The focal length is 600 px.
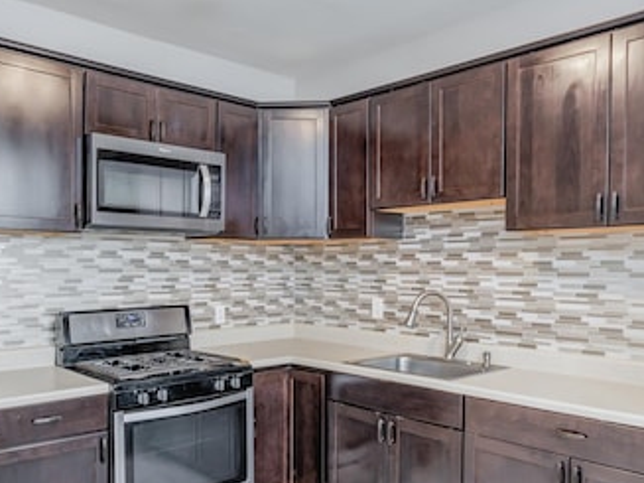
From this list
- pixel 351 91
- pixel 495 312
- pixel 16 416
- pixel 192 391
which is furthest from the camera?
pixel 351 91

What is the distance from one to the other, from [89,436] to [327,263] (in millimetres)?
2059

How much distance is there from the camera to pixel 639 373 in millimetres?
2724

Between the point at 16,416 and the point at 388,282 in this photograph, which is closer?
the point at 16,416

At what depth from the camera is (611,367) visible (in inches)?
111

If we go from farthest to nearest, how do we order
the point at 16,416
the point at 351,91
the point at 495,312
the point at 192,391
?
the point at 351,91, the point at 495,312, the point at 192,391, the point at 16,416

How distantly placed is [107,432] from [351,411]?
123cm

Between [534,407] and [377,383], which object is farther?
[377,383]

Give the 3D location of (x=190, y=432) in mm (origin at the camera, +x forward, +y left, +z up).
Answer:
(2764, 628, -899)

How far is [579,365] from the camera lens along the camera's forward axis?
2915 millimetres

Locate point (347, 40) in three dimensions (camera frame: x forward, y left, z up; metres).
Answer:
(3.58, -0.13, 1.16)

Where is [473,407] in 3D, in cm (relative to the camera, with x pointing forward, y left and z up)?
(261, -62, -70)

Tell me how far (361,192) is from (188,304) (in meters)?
1.22

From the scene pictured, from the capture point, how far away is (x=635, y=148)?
2476 mm

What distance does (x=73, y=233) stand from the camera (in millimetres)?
2801

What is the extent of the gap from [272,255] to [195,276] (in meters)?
0.66

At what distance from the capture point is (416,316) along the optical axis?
347cm

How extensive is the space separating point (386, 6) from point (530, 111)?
909mm

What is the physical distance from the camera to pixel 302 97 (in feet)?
14.1

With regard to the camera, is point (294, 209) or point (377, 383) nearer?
point (377, 383)

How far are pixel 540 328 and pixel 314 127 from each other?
1.65 m

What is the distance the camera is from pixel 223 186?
128 inches

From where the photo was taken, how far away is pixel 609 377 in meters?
2.81
